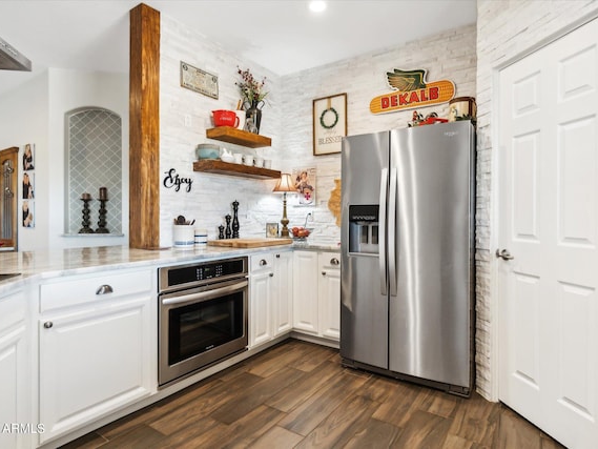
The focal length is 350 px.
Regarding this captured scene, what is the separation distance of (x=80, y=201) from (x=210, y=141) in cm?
238

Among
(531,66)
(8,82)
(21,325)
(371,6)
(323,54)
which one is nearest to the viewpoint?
(21,325)

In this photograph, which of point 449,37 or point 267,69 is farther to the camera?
point 267,69

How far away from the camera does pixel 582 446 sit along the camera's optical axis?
1699mm

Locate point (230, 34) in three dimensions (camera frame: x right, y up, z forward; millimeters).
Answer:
(-611, 1707, 3191)

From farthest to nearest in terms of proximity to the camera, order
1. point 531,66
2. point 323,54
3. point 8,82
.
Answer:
1. point 8,82
2. point 323,54
3. point 531,66

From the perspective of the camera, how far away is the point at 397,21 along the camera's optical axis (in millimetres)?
2973

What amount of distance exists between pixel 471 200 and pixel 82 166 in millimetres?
4528

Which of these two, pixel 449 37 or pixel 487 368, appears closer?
pixel 487 368

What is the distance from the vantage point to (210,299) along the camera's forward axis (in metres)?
2.47

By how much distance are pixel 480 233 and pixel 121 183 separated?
4238 millimetres

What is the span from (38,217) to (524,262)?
17.3 feet

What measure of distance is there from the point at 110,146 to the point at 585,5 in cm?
487

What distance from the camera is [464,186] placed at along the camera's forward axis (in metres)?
2.25

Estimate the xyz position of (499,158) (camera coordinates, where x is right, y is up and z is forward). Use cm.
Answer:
(128, 42, 223)

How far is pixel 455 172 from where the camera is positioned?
7.46ft

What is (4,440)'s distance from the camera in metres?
1.46

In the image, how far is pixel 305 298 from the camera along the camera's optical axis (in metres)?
3.24

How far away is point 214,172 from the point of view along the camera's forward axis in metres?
3.31

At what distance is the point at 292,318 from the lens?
3302mm

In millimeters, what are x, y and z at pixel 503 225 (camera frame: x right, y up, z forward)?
(1288, -7, 2203)

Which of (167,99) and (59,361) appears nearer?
(59,361)

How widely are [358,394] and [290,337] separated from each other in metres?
1.19
